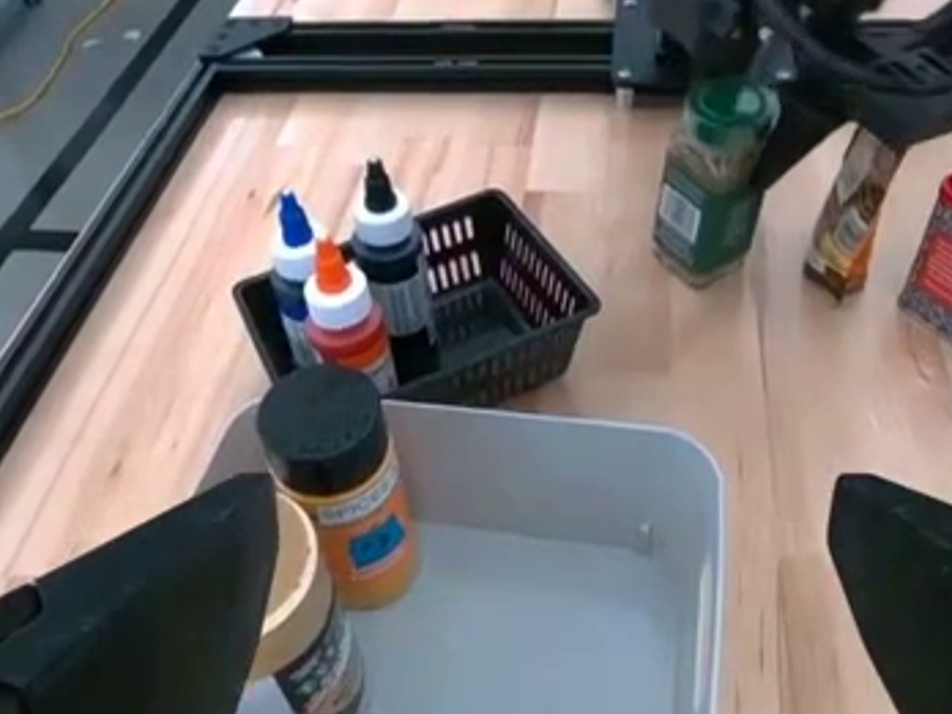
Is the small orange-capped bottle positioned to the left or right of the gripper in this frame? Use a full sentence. To line up with the small orange-capped bottle, the gripper must shift left.
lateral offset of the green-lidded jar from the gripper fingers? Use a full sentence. To line the gripper up with the green-lidded jar, it needs to move 10.8 cm to the right.
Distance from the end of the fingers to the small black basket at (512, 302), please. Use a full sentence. Measured from the fingertips, the small black basket is 39.1 cm away.
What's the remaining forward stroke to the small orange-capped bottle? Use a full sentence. The gripper's remaining advance to be level with the small orange-capped bottle is 27.1 cm.
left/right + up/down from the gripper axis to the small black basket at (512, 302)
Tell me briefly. It's 0.6 cm to the right and 8.1 cm down.
